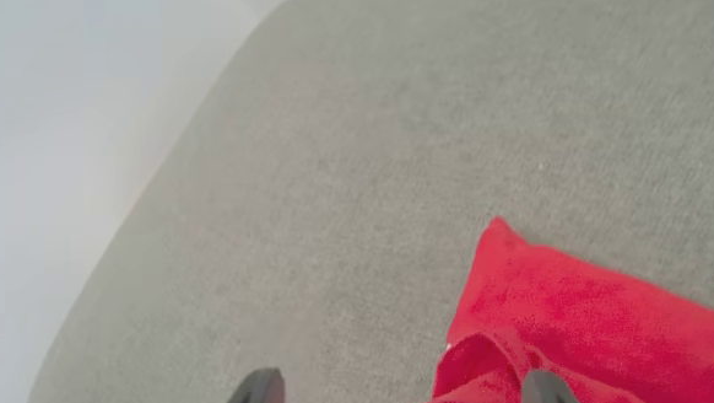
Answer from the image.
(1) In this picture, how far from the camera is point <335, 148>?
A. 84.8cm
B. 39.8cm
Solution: B
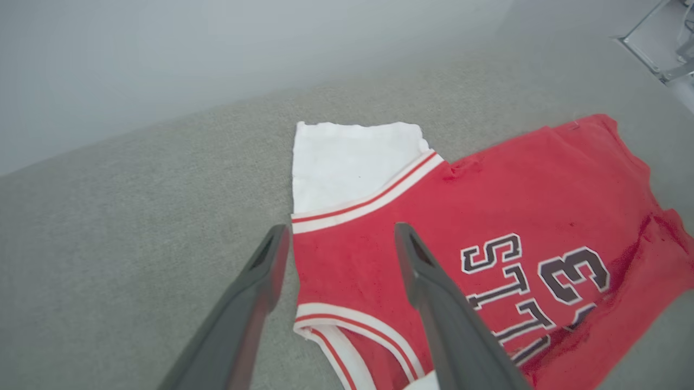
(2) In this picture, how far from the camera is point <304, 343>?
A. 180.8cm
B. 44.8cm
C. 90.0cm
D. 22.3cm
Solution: D
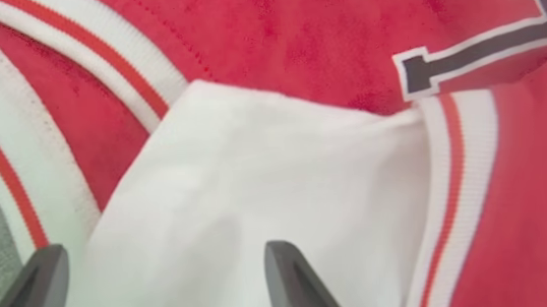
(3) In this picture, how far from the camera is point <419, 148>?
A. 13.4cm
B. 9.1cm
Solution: A
